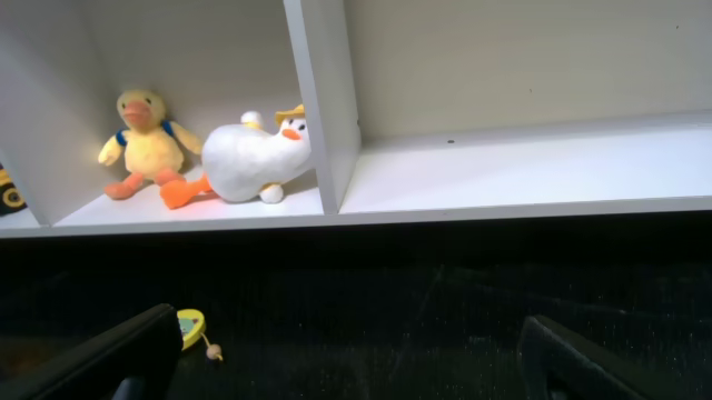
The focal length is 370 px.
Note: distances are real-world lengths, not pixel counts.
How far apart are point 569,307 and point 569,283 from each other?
30 mm

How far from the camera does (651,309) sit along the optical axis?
0.949 feet

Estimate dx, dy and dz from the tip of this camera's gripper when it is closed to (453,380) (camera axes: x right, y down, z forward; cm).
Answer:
(7.1, 9.7, 16.1)

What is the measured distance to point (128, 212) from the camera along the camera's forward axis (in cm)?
38.0

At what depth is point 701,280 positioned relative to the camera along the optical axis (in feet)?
1.012

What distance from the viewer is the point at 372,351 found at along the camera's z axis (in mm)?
293

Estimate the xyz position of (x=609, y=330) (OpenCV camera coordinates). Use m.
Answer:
(0.196, 0.098, 0.277)

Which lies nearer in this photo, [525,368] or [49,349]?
[525,368]

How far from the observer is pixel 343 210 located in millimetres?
322

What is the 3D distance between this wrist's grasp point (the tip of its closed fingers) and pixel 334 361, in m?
0.213

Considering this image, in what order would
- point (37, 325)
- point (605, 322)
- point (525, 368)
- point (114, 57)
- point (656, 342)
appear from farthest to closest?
point (114, 57), point (37, 325), point (605, 322), point (656, 342), point (525, 368)

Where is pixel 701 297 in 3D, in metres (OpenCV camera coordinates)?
(0.281, 0.076, 0.294)

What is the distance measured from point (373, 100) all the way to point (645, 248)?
33.0cm

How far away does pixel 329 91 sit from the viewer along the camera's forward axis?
31.6 cm

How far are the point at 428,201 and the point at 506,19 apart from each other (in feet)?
0.802

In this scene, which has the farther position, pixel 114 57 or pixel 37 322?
pixel 114 57

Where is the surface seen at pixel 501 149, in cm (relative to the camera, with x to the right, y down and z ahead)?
(16.2, -5.9, 40.0)

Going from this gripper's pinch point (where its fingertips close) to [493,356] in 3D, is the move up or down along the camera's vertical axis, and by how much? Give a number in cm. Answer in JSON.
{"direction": "down", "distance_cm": 8.5}

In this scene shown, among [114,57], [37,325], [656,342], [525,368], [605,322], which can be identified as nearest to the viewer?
[525,368]

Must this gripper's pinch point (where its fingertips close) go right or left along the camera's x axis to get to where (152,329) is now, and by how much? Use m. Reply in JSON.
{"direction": "left", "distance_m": 0.048}

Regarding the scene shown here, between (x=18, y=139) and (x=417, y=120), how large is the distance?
428 mm

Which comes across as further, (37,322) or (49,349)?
(37,322)

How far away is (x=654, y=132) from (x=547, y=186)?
18.1 cm

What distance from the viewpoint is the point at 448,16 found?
0.405 m

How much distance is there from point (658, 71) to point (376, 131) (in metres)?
0.329

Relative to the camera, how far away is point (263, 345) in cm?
31.4

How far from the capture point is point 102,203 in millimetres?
411
